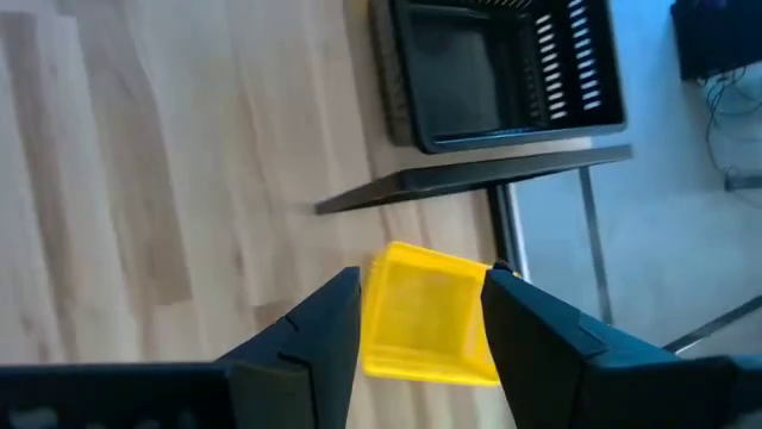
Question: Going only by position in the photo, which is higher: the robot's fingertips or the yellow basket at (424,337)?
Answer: the robot's fingertips

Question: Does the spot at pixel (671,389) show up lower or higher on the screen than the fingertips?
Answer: lower

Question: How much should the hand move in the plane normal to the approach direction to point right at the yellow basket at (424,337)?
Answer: 2.6 cm to the right and 20.6 cm down

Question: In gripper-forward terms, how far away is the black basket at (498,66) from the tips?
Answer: about 20.7 cm

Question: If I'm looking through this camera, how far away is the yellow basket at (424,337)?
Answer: about 40.2 cm

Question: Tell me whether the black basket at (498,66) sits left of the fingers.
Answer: no

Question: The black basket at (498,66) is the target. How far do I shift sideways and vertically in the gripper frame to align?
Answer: 6.9 cm to the right and 5.8 cm up

